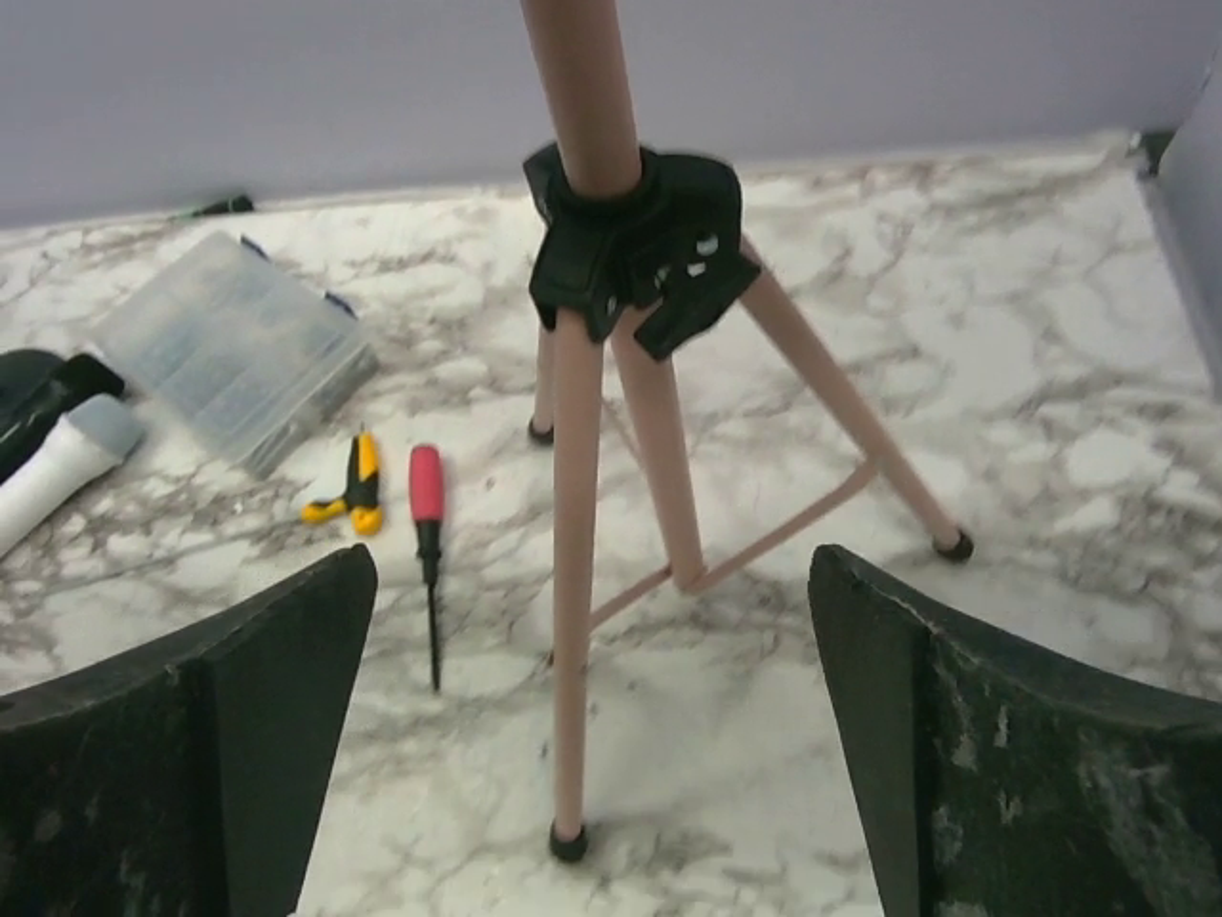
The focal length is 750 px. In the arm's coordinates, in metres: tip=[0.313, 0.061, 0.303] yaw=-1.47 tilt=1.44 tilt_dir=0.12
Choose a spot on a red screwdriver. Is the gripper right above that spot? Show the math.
Red screwdriver: at (426, 486)
Going straight down, the gripper lands at: (695, 795)
Gap right in the picture ≈ -0.161 m
Gap up in the picture ≈ 0.188 m
Picture right, in the arm's axes = (cos(yaw), sin(yaw)) = (cos(-1.47), sin(-1.47)) = (0.101, -0.995)
Picture up, in the arm's axes = (-sin(yaw), cos(yaw)) = (0.995, 0.101)
Move = gap right × picture right + gap up × picture up = -0.161 × (0.101, -0.995) + 0.188 × (0.995, 0.101) = (0.171, 0.179) m
Target = tip + move = (0.313, 0.061) + (0.171, 0.179) = (0.484, 0.240) m
Distance to move = √(0.171² + 0.179²) = 0.248 m
Lined up (within 0.02 m)? 0.248 ≥ 0.02, so no
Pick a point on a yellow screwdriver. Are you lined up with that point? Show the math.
Yellow screwdriver: at (358, 501)
Going straight down, the gripper lands at: (695, 795)
Gap right in the picture ≈ -0.211 m
Gap up in the picture ≈ 0.184 m
Picture right, in the arm's axes = (cos(yaw), sin(yaw)) = (cos(-1.47), sin(-1.47)) = (0.101, -0.995)
Picture up, in the arm's axes = (-sin(yaw), cos(yaw)) = (0.995, 0.101)
Move = gap right × picture right + gap up × picture up = -0.211 × (0.101, -0.995) + 0.184 × (0.995, 0.101) = (0.162, 0.229) m
Target = tip + move = (0.313, 0.061) + (0.162, 0.229) = (0.475, 0.290) m
Distance to move = √(0.162² + 0.229²) = 0.281 m
Lined up (within 0.02 m)? 0.281 ≥ 0.02, so no
